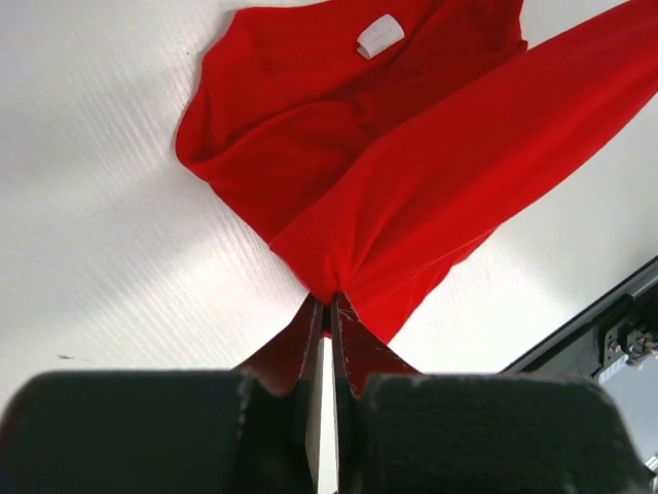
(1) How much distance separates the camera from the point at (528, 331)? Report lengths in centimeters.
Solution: Estimated at 42.6 cm.
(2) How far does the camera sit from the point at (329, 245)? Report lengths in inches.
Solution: 5.5 in or so.
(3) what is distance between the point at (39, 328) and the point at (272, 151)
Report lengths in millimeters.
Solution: 160 mm
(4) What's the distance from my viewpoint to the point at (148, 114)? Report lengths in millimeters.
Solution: It's roughly 201 mm from the lens.
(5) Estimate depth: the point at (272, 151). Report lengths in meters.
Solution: That's 0.232 m.
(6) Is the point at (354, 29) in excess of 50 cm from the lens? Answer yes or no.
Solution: No.
